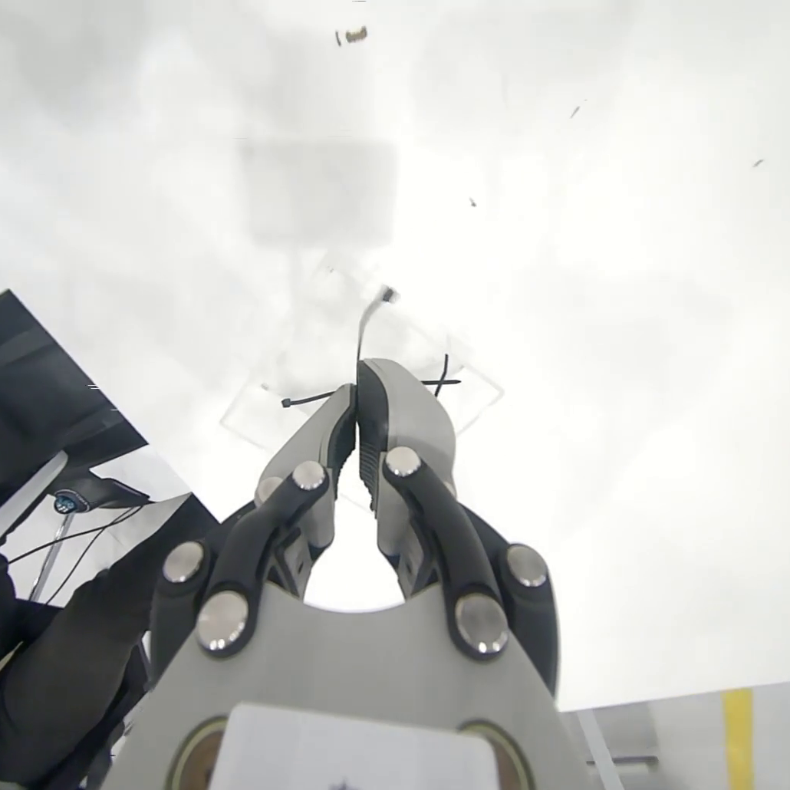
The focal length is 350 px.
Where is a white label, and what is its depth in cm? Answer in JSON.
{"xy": [278, 758], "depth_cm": 4.4}
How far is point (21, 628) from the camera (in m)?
0.716
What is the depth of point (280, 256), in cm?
16.8
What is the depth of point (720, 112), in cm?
13.1
